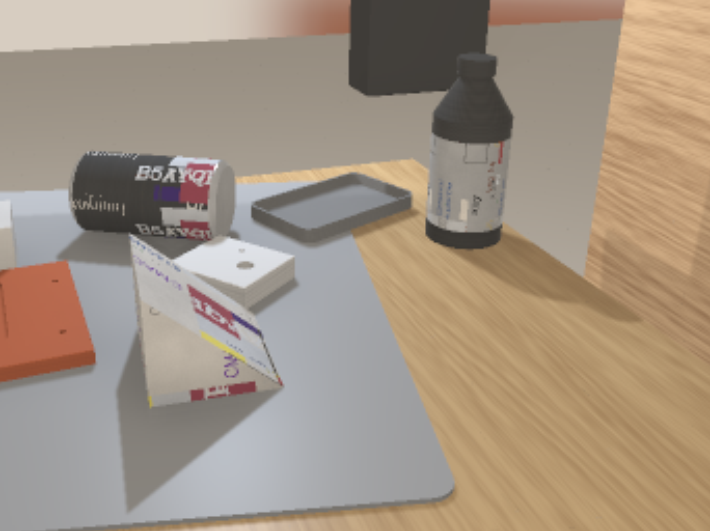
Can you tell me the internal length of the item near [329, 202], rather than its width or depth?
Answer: 12.7 cm
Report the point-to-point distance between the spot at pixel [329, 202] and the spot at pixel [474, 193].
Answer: 15.1 cm
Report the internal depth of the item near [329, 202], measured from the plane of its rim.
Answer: 1.1 cm
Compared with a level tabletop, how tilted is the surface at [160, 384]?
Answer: 90 degrees
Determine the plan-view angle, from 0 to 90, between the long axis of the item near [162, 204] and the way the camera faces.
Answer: 82 degrees
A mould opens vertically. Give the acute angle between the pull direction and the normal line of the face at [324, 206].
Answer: 0 degrees
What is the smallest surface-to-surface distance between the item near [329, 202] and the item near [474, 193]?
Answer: 3.2 cm
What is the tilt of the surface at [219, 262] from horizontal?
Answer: 0 degrees
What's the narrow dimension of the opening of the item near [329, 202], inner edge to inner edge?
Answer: 7.7 cm
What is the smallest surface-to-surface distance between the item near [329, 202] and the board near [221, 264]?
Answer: 5.6 cm
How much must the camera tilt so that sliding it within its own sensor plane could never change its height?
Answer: 64 degrees
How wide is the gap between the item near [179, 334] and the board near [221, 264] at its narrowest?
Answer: 0.6 cm
